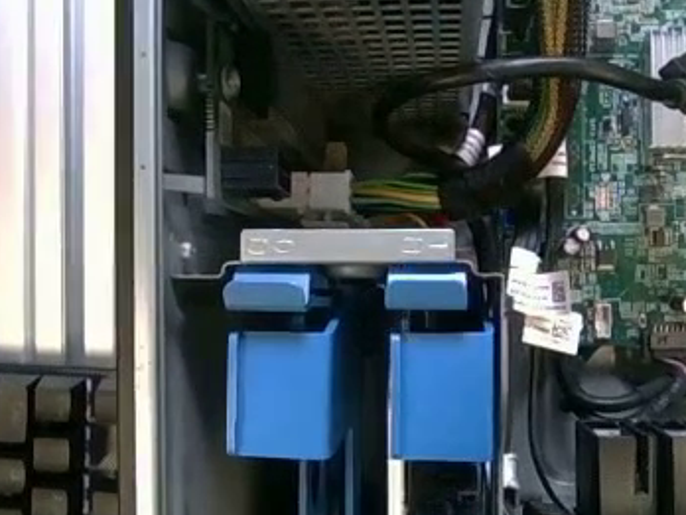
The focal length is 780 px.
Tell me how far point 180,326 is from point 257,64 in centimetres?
7.1

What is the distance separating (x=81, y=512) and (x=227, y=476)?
0.478ft

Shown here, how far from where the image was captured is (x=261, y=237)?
6.40 inches

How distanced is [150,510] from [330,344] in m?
0.05

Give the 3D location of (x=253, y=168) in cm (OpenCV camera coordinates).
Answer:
(-2.0, -2.0, 18.1)

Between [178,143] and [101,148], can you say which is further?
[101,148]

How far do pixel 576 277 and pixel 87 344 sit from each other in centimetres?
20.5

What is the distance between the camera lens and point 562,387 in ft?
0.94

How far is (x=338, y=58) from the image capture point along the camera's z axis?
215 mm

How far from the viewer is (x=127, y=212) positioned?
15.5 cm

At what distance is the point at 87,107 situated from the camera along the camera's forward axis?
34.2 centimetres

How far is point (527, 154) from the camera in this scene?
8.77 inches

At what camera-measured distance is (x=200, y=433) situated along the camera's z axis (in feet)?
0.56

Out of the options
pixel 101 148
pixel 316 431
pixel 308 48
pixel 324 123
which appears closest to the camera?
pixel 316 431

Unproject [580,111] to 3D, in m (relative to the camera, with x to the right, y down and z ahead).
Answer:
(0.090, -0.055, 0.291)

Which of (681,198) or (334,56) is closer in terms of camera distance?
(334,56)

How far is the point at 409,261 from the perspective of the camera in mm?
159

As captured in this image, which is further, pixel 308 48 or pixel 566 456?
pixel 566 456

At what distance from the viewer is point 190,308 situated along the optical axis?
6.43 inches

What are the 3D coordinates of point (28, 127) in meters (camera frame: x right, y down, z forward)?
(-0.136, -0.056, 0.345)

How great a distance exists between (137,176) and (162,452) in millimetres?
55

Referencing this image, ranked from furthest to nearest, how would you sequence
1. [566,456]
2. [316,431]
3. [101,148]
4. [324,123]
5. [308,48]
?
[101,148] → [566,456] → [324,123] → [308,48] → [316,431]

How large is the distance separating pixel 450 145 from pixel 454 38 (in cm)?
10.2
